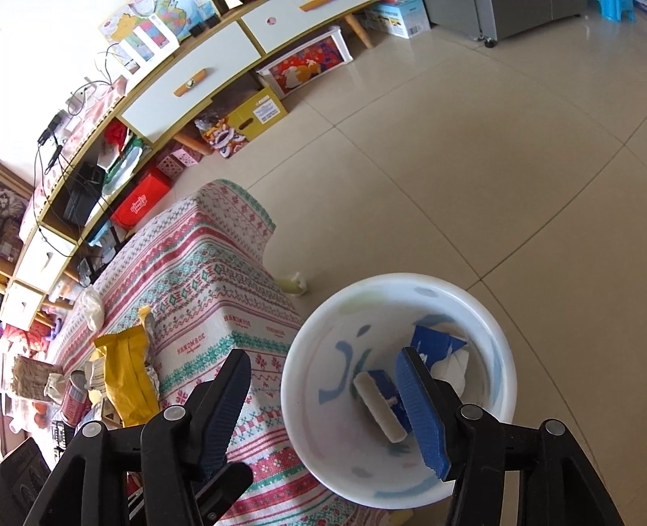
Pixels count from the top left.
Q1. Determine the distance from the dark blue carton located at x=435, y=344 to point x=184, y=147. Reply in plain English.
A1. As the crow flies, the dark blue carton located at x=435, y=344 to point x=184, y=147 is 42.8 inches.

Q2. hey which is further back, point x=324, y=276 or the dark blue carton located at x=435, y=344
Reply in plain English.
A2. Comparing how far point x=324, y=276 and the dark blue carton located at x=435, y=344 are from the camera, the farther is point x=324, y=276.

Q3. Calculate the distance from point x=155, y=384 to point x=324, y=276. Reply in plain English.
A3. Going straight from point x=155, y=384 to point x=324, y=276 covers 16.6 inches.

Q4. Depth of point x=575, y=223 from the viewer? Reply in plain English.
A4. Point x=575, y=223 has a depth from the camera of 17.9 inches.

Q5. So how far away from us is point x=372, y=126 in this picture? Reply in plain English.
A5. The distance from the camera to point x=372, y=126 is 29.9 inches.

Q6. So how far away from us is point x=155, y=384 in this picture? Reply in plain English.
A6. Seen from the camera, point x=155, y=384 lies at a depth of 11.3 inches.

